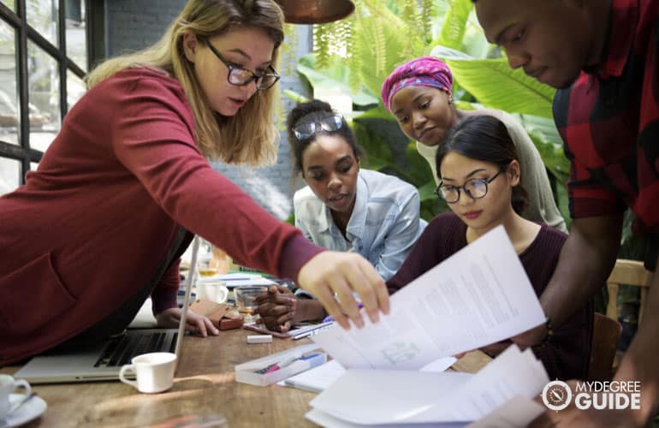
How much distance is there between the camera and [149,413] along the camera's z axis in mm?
787

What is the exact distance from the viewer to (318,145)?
2.06 metres

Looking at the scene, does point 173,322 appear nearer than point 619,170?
No

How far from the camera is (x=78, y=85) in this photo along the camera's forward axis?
3592 millimetres

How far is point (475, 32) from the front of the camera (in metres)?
4.71

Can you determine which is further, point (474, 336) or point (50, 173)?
point (50, 173)

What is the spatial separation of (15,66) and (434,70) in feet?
5.78

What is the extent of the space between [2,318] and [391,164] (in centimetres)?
444

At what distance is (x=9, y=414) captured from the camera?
2.39 ft

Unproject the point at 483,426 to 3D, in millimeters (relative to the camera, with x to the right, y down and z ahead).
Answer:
(186, 258, 658)

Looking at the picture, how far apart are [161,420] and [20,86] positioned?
210 centimetres

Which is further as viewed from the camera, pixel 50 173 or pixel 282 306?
pixel 282 306

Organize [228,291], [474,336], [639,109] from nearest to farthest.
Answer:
[474,336] → [639,109] → [228,291]

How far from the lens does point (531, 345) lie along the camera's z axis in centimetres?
105

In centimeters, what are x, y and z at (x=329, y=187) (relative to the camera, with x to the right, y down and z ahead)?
(0, -10, 205)

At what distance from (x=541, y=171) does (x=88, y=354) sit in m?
1.56

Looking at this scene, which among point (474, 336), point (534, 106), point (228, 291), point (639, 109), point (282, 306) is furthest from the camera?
point (534, 106)

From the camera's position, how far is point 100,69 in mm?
1148

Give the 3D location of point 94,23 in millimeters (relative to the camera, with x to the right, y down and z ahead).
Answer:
(-1976, -1602, 4562)

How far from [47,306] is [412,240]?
1.32 m

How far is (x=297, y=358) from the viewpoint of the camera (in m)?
1.02

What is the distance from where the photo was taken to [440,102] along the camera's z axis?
2170 mm

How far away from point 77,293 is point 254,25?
65 centimetres
